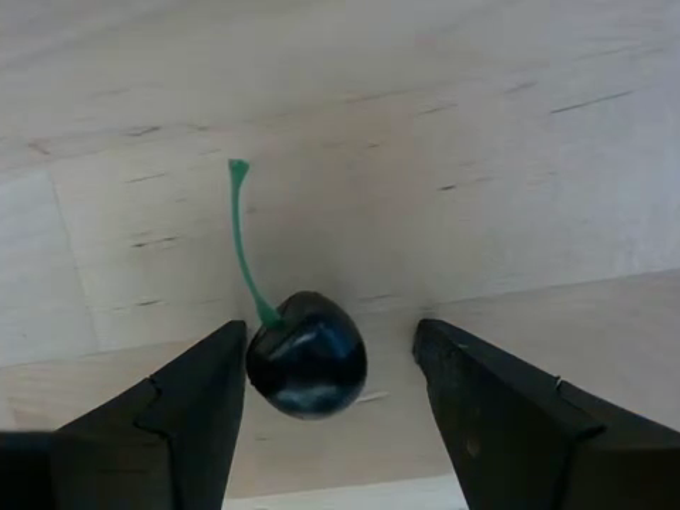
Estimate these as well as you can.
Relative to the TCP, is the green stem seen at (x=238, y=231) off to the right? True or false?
False.
